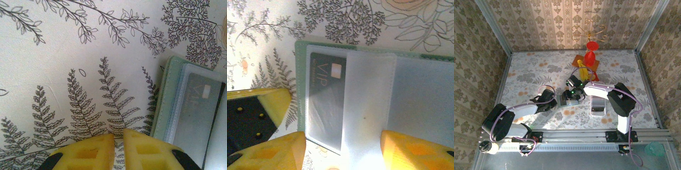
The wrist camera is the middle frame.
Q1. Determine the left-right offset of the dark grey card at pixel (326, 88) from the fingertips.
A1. 1.4 cm left

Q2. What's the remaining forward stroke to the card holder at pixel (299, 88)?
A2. 6.4 cm

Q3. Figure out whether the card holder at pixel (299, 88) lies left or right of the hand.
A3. Left

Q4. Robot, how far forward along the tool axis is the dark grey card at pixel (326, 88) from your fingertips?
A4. 3.6 cm

